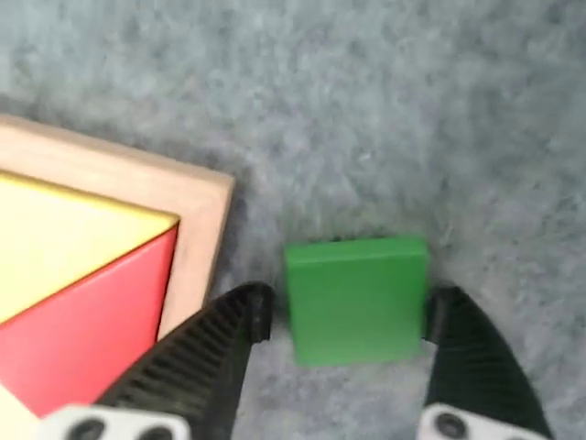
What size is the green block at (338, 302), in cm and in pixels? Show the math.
True size ~ 3.5 cm
Opposite edges: (289, 307), (424, 295)
Size in the image = sqrt((424 - 289)**2 + (307 - 295)**2) = 136 px
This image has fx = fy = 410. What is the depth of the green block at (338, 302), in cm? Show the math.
Depth = focal length * true size / size in the image = 410 * 3.5 / 136 = 10.6 cm
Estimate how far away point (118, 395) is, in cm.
7.7
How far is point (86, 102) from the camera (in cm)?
9.4
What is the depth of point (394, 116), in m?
0.10
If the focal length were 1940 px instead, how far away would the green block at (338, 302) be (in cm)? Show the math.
Depth = focal length * true size / size in the image = 1940 * 3.5 / 136 = 49.9 cm
